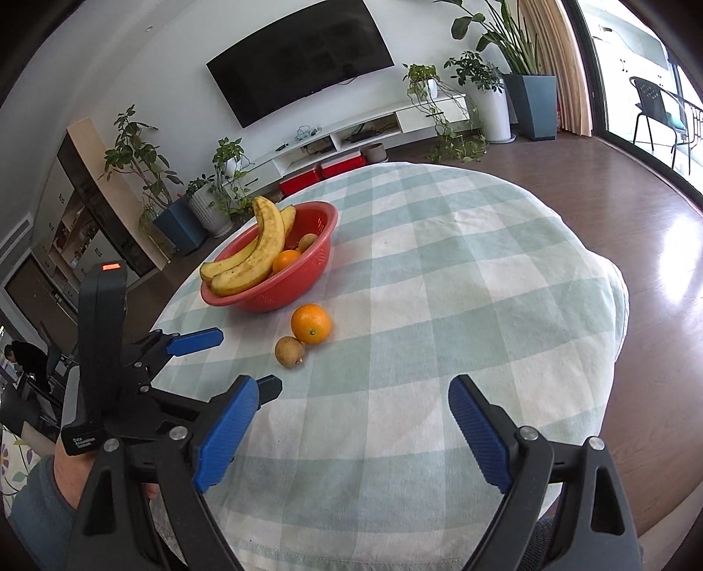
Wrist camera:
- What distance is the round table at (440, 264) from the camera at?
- Around 25.5 centimeters.
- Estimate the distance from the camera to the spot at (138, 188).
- That's 210.0 centimeters.
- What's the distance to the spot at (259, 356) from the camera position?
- Its depth is about 26.6 centimeters.
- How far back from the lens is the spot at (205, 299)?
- That's 27.3 centimeters.
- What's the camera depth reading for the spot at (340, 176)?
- 56.4 centimeters from the camera.
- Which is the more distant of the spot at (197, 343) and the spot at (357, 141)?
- I think the spot at (357, 141).
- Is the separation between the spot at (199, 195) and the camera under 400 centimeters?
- Yes
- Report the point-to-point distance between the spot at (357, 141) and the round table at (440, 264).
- Looks like 193.7 centimeters.
